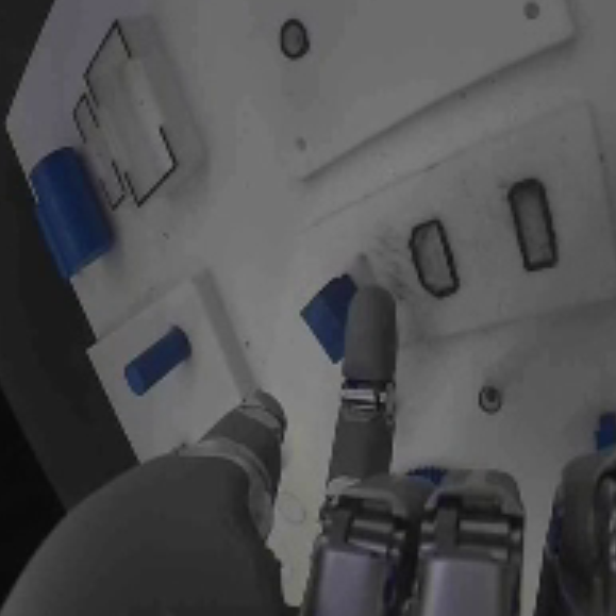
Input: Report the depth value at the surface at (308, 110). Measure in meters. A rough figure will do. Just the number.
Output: 0.17
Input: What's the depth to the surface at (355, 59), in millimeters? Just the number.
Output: 150
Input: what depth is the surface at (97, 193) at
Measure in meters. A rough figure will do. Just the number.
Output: 0.26
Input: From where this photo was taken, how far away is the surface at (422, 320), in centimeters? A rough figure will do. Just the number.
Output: 17
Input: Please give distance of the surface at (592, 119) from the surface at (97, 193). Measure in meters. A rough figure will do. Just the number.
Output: 0.26
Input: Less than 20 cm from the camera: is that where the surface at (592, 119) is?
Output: Yes.
